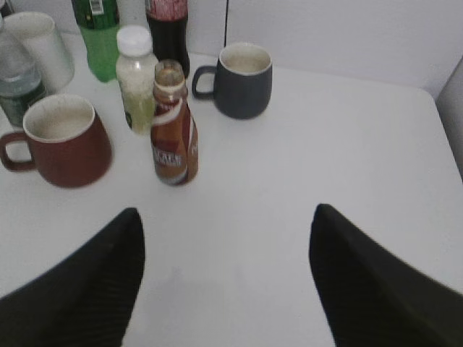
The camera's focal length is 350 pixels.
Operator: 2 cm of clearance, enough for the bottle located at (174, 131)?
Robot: no
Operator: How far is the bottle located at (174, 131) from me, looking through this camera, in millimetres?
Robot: The bottle located at (174, 131) sits about 385 mm away.
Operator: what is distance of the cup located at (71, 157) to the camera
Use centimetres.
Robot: Roughly 39.4 cm.
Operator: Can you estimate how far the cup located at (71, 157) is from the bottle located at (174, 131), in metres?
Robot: It comes to 0.119 m.
